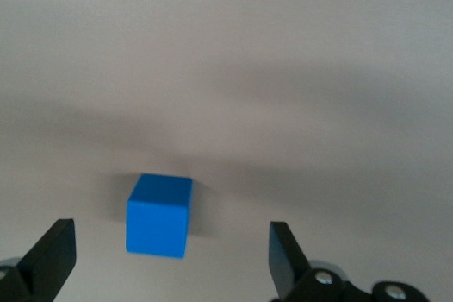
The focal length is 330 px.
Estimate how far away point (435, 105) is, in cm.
27.0
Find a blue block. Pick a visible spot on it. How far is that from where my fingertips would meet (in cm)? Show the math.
Where the fingertips would meet: pixel (175, 229), depth ≈ 16.4 cm
Blue block: pixel (159, 201), depth ≈ 26.4 cm
Ahead = object depth − fingertip depth = 26.4 − 16.4 = 10.0 cm
Right of the fingertips ≈ -1.9 cm
Down from the fingertips ≈ 1.4 cm
Straight-line distance = √(ahead² + right² + down²) = √(10.0² + (-1.9)² + 1.4²) = 10.3 cm
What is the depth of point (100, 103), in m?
0.289
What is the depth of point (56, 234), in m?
0.133
